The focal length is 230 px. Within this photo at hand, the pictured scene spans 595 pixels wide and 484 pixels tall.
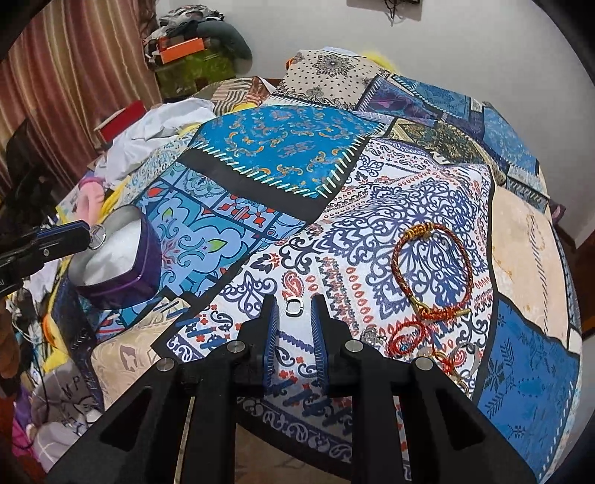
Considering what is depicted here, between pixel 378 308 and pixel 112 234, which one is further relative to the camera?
pixel 112 234

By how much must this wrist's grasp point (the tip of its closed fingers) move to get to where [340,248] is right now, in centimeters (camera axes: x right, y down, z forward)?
(2.9, -3.5, 0.7)

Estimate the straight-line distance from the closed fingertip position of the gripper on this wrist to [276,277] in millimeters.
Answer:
21

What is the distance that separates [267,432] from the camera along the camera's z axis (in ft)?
0.24

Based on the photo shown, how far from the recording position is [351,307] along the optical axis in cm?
12.0

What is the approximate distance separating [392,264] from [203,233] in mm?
161

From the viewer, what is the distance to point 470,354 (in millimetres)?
93

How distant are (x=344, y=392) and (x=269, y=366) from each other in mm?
29

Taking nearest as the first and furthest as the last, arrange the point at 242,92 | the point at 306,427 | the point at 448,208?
the point at 306,427 < the point at 448,208 < the point at 242,92

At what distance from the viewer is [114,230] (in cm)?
18.8

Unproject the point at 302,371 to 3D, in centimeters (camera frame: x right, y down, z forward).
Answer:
(0.6, 6.0, 9.9)

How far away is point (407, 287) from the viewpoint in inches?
4.63

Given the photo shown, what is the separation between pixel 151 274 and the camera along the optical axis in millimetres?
159

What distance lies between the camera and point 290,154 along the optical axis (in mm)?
252

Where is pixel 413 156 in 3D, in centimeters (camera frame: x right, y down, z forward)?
(14.9, -10.9, 23.3)

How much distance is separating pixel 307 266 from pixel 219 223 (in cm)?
11.0

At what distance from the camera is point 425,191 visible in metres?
0.16

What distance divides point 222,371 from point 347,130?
317 mm

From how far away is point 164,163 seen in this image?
0.960 ft

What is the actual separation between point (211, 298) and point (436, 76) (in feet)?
4.88

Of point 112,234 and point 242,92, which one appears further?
point 242,92

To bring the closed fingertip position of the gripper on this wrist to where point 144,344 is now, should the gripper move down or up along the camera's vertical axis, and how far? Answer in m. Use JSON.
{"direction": "down", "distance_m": 0.020}

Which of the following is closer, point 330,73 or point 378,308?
point 378,308

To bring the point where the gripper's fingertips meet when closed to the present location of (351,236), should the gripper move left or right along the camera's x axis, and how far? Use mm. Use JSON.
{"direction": "right", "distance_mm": 37}

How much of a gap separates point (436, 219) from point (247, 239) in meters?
0.15

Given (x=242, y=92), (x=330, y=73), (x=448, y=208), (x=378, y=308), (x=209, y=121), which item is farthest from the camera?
(x=242, y=92)

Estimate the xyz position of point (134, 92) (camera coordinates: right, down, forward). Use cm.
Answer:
(-112.9, -111.7, 109.9)
